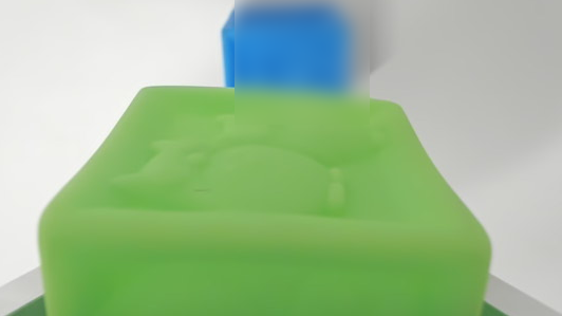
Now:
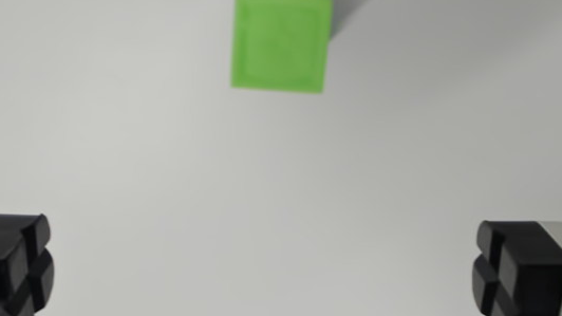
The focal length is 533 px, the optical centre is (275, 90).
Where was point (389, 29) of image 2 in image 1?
[439, 77]
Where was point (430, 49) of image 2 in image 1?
[495, 107]
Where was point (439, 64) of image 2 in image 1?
[507, 129]
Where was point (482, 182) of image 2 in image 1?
[553, 286]
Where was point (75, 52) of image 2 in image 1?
out of view
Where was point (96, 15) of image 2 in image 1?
[19, 46]
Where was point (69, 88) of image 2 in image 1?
out of view
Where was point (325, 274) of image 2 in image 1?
out of view
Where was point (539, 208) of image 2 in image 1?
out of view
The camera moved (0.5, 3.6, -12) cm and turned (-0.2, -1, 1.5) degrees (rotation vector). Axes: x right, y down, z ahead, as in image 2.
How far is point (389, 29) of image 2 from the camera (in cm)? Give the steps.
Same point in image 1: (439, 77)
Lens distortion: small
With the camera's turn undone = (439, 77) rotated by (0.2, 1, -1.5) degrees = (449, 71)
Shift in x = 449 - 389 = 60 px
Pixels from centre = 449 - 275 = 174 px
Depth = (focal length * move right - pixels from centre * move ahead) / shift = (533 * 0.5 - 174 * (-12)) / 60 = (266.5 - (-2088)) / 60 = 2354.5 / 60 = 39.2 cm
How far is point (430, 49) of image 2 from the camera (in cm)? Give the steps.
Same point in image 1: (495, 107)
Lens distortion: small
With the camera's turn undone = (495, 107) rotated by (0.2, 1, -1.5) degrees = (506, 99)
Shift in x = 506 - 430 = 76 px
Pixels from centre = 506 - 275 = 231 px
Depth = (focal length * move right - pixels from centre * move ahead) / shift = (533 * 0.5 - 231 * (-12)) / 76 = (266.5 - (-2772)) / 76 = 3038.5 / 76 = 40.0 cm
